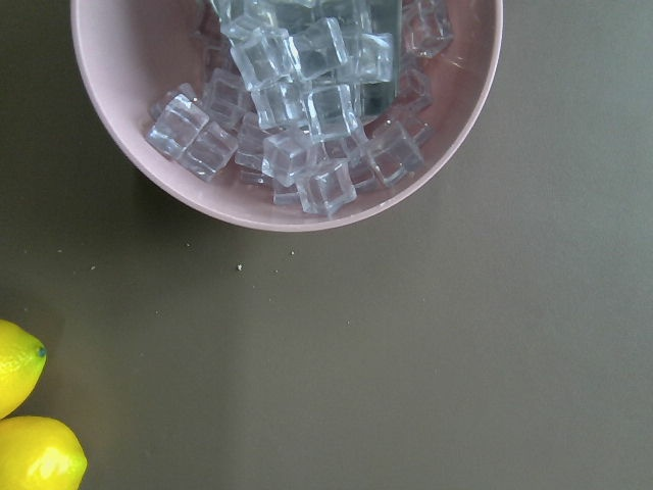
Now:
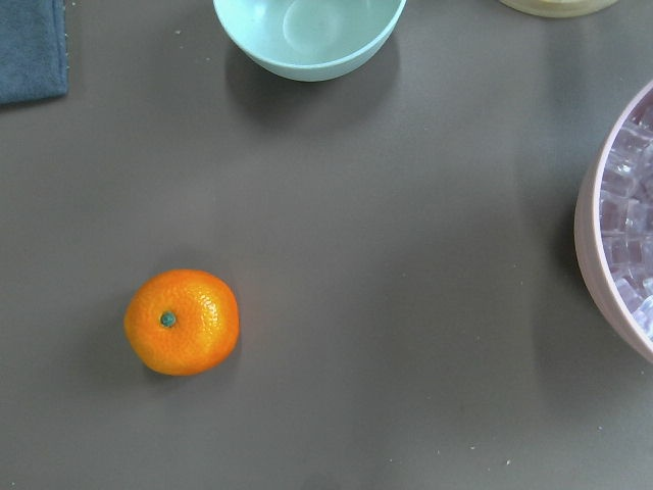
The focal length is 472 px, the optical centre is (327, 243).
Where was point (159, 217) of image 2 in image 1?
out of view
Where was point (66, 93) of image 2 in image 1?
out of view
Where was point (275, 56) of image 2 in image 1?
out of view
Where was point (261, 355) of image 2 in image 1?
out of view
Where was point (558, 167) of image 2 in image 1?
out of view
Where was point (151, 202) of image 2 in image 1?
out of view
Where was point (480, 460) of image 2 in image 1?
[65, 263]
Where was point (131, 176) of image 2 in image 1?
out of view
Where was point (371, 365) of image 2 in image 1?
out of view
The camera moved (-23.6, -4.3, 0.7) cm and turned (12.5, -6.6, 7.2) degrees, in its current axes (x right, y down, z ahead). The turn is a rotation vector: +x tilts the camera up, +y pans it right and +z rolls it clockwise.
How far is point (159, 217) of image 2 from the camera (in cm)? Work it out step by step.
Match in image 1: out of view, so can't triangulate
Depth by eye ≈ 36.1 cm
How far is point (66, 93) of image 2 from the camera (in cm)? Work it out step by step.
Match in image 1: out of view, so can't triangulate
Depth by eye ≈ 38.3 cm
